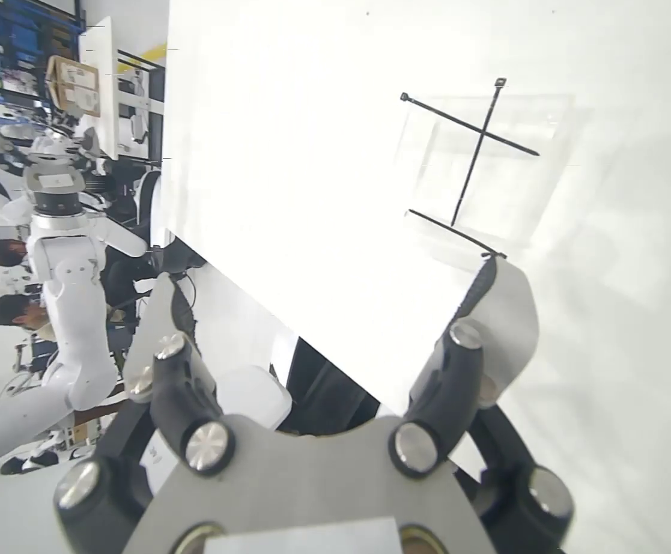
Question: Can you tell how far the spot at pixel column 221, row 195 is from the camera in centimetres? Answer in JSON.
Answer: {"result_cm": 45.6}

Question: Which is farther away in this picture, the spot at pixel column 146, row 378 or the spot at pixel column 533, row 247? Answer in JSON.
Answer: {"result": "spot at pixel column 533, row 247"}

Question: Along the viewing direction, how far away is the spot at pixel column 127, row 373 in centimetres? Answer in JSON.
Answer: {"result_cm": 8.3}

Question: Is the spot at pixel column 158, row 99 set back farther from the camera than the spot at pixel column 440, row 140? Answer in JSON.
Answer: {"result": true}

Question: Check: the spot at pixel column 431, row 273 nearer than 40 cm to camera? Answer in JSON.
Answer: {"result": true}

